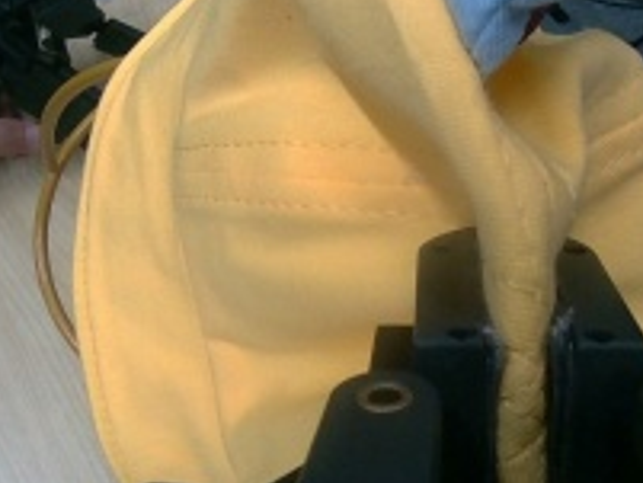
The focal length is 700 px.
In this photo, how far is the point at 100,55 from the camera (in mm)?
509

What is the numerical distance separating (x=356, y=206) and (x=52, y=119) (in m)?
0.33

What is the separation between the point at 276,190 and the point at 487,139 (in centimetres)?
6.3

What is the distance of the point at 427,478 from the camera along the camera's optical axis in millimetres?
60

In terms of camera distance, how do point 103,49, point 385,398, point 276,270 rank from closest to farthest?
point 385,398 → point 276,270 → point 103,49

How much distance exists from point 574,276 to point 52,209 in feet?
1.41

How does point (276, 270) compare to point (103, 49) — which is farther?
point (103, 49)

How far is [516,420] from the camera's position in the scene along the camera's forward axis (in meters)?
0.08

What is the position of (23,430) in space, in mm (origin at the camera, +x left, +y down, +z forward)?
(156, 101, 397)

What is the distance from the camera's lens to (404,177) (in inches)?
4.98

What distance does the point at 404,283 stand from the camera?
13.0 cm

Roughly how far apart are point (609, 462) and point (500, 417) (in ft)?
0.04

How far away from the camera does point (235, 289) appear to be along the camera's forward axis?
0.515 ft

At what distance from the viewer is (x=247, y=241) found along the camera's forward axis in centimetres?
15.0

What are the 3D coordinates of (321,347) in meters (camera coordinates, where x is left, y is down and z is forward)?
(0.000, 0.022, 0.146)

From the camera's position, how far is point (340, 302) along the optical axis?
0.14 metres

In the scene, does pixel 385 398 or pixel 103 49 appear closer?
pixel 385 398

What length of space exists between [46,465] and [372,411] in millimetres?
364

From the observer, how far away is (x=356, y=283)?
0.14 metres

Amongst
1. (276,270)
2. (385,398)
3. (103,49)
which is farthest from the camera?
(103,49)

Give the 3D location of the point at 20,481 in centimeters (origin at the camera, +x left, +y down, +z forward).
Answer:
(15.3, 12.4, 38.3)
